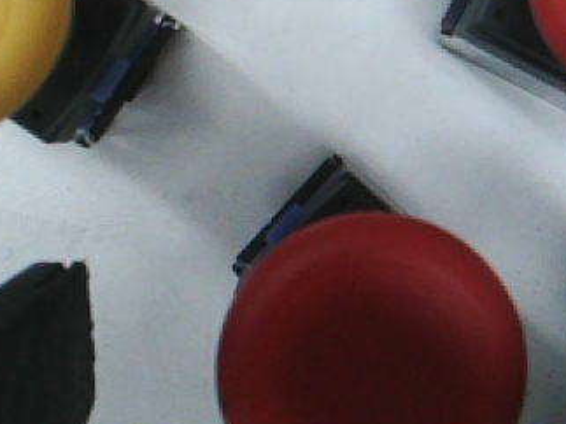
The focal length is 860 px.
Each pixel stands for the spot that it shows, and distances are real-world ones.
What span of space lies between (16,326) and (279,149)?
0.294 ft

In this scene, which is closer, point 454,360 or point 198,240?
point 454,360

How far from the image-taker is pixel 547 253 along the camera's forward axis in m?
0.178

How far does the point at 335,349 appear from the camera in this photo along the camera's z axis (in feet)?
0.350

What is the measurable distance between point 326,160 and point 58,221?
56 mm

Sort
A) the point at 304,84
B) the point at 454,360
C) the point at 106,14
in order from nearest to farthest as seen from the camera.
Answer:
1. the point at 454,360
2. the point at 106,14
3. the point at 304,84

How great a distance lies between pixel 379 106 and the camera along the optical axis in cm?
17.6

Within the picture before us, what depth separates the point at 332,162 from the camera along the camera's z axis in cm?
17.5

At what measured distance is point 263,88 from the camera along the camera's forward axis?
17.7cm

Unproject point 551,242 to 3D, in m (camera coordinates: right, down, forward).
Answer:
(0.056, 0.007, 0.178)

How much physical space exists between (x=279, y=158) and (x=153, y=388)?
0.175 feet

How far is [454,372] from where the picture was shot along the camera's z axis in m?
0.106

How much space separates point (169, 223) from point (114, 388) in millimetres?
35

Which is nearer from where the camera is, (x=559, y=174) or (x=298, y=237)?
(x=298, y=237)

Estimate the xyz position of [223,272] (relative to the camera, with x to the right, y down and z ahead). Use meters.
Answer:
(-0.012, 0.012, 0.181)

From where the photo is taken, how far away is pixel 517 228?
0.178 m

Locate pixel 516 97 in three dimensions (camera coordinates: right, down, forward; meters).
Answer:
(0.049, -0.024, 0.175)

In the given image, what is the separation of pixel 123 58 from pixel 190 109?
0.100 feet

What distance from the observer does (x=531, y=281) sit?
17.9cm

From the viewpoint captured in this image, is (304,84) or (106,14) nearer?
(106,14)

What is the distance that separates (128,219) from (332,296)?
84mm

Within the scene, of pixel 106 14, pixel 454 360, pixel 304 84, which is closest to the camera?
pixel 454 360

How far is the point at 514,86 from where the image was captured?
0.573 ft
